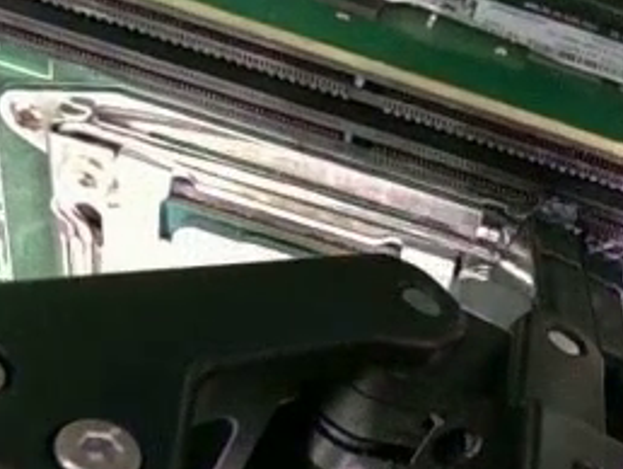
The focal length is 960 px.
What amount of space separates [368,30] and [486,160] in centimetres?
4.4

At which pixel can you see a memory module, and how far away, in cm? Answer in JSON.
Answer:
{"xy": [513, 1], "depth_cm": 12.3}

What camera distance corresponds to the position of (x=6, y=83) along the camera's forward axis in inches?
6.73

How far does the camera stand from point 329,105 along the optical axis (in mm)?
152

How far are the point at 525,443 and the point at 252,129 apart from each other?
0.085 m

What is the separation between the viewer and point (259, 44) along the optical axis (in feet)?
0.485

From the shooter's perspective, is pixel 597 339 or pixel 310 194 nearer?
pixel 597 339

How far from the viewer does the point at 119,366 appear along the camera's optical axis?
8.4 centimetres

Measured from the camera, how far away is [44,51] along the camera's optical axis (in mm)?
159

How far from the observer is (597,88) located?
11.2 cm

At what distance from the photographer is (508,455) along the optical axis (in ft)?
0.290

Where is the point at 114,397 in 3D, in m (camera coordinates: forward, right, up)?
(0.080, -0.016, -0.013)

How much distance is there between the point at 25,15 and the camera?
0.506ft

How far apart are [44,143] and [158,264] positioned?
0.089 feet

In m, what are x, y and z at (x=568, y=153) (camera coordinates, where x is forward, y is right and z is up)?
(0.141, 0.038, 0.012)

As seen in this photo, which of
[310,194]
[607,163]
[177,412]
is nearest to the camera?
[177,412]

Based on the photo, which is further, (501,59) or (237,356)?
(501,59)
